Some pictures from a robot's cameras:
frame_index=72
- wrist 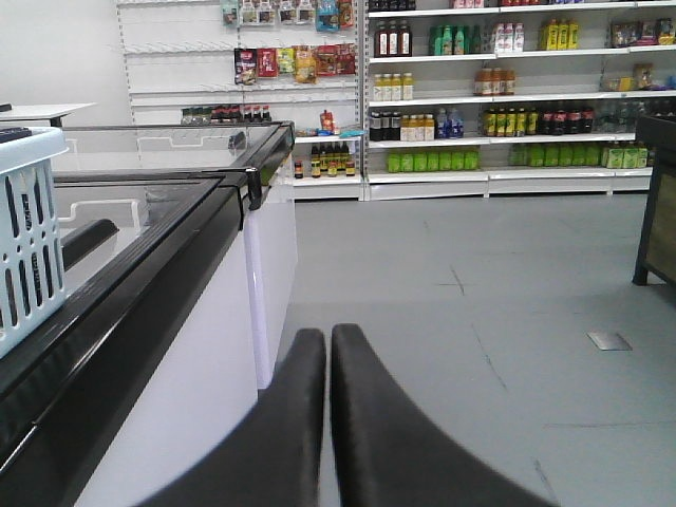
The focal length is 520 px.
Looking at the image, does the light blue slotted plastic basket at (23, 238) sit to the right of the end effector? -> No
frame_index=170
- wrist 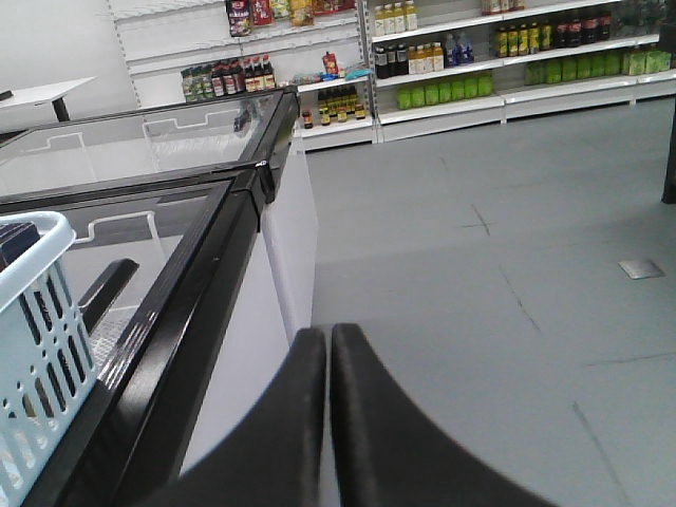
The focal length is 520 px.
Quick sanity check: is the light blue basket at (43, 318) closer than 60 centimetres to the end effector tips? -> Yes
